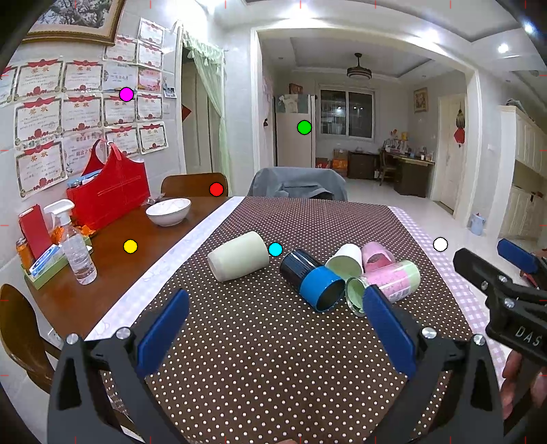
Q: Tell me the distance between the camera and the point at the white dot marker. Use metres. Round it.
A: 1.80m
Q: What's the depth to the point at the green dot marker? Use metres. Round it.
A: 3.48m
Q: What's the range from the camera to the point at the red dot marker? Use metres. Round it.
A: 1.05m
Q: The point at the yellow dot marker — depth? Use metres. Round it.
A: 0.52m
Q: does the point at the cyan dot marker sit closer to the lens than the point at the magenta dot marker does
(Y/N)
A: Y
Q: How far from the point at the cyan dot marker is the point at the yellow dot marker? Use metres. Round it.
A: 0.43m
